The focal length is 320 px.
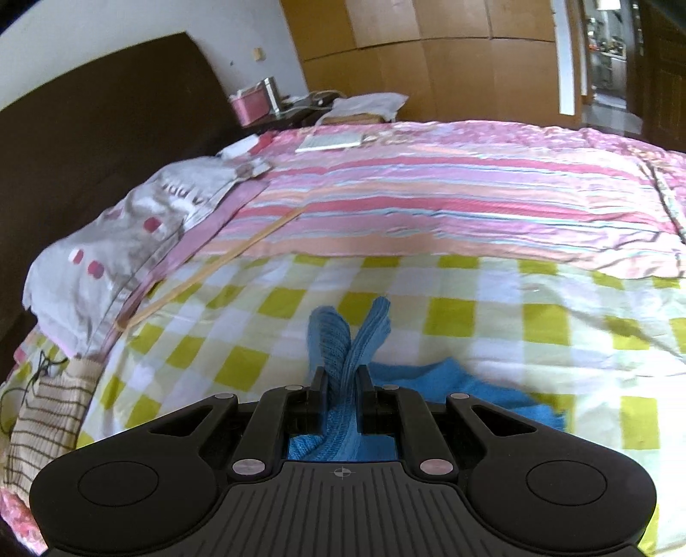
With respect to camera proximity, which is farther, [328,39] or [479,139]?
[328,39]

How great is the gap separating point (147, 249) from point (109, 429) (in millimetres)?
368

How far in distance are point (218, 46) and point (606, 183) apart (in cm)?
166.3

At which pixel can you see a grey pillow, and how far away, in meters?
[129,240], 0.527 meters

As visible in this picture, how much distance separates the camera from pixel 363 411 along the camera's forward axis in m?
0.094

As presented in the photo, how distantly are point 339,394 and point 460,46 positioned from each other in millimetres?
2045

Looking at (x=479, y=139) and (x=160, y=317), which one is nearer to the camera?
(x=160, y=317)

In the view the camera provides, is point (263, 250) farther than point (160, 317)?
Yes

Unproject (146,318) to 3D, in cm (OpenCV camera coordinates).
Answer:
(-34.3, 3.8, 48.7)

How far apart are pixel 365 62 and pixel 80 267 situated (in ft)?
6.369

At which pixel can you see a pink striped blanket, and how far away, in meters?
(450, 201), 0.532 meters

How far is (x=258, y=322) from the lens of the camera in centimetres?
41.3

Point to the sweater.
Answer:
(347, 343)

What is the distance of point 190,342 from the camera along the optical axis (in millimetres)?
416

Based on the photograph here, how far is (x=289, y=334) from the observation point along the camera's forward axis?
0.386m

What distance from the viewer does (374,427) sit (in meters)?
0.093

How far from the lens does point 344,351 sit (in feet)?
0.475

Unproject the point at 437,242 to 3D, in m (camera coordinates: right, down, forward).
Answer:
(0.139, -0.080, 0.455)

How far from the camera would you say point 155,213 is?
0.605 m

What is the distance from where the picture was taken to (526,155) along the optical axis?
60.9 cm

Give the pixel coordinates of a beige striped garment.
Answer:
[47, 411]
